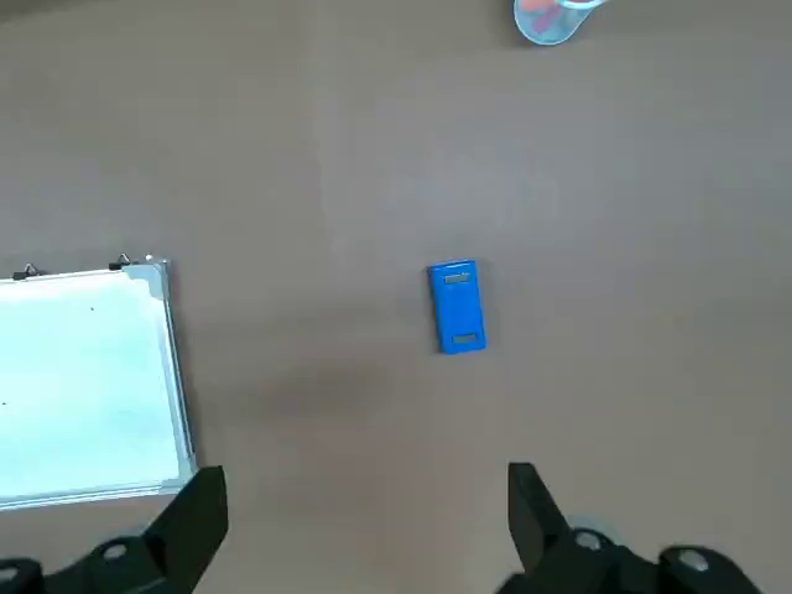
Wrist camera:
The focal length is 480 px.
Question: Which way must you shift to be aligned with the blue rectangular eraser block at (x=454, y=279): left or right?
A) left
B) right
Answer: B

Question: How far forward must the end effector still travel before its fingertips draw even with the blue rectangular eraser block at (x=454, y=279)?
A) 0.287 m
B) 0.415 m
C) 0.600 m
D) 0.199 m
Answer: B

